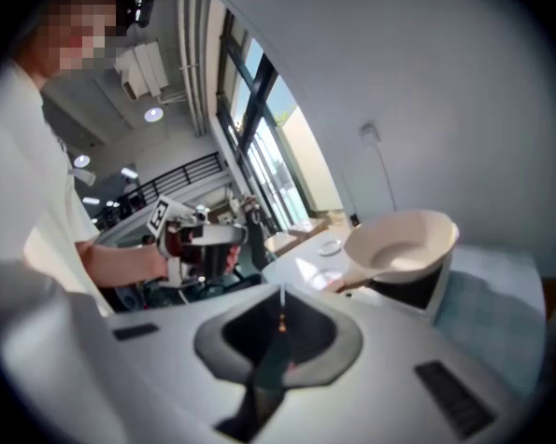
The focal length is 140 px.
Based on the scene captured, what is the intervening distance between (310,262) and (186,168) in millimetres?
5911

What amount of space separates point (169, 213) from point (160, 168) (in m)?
6.330

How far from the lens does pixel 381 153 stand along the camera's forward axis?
0.583 metres

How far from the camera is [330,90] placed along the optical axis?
0.619 meters

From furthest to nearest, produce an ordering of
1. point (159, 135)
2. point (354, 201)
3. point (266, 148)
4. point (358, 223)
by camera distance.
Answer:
point (159, 135), point (266, 148), point (354, 201), point (358, 223)

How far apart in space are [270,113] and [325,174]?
1245 mm

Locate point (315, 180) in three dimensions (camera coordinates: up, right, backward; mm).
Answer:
(515, 463, -1671)

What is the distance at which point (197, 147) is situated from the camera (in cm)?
477.8

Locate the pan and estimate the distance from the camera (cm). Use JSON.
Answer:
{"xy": [401, 243], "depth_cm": 37.6}

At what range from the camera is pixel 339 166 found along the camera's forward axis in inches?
33.84

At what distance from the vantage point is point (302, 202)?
1943 mm

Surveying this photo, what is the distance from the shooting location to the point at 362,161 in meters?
0.706

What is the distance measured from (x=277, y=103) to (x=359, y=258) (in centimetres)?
207.6

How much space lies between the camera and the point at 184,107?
153.81 inches

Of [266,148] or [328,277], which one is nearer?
[328,277]

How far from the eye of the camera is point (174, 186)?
4604 mm

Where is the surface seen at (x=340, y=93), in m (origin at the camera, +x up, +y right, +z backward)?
(0.721, 0.351, -0.581)

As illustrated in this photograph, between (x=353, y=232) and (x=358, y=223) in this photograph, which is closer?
(x=353, y=232)

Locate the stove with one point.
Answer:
(414, 285)
